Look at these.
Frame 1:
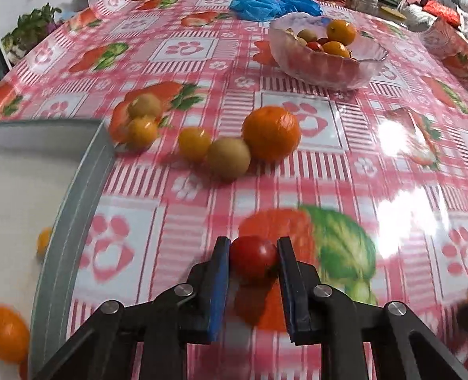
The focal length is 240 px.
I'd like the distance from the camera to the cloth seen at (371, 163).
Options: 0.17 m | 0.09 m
0.17 m

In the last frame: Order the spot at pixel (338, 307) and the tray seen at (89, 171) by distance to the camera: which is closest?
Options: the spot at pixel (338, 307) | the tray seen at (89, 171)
the spot at pixel (338, 307)

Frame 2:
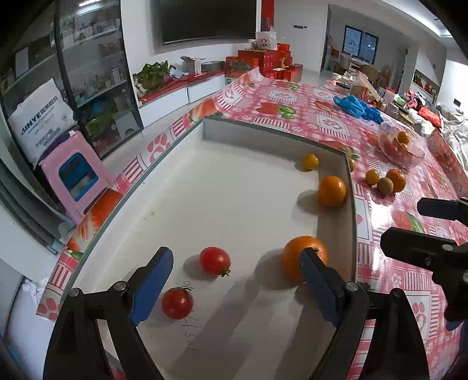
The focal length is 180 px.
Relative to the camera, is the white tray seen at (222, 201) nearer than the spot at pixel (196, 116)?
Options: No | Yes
Yes

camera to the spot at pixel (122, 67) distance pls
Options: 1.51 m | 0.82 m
0.82 m

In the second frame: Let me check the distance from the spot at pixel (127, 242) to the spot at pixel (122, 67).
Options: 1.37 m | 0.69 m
1.37 m

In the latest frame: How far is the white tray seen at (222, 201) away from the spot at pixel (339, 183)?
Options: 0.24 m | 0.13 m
0.13 m

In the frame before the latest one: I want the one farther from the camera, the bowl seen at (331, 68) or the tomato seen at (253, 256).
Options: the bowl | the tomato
the bowl

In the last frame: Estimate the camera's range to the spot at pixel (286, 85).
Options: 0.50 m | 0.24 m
0.50 m

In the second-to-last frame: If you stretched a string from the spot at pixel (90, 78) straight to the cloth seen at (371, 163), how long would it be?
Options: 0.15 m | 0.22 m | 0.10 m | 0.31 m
0.31 m

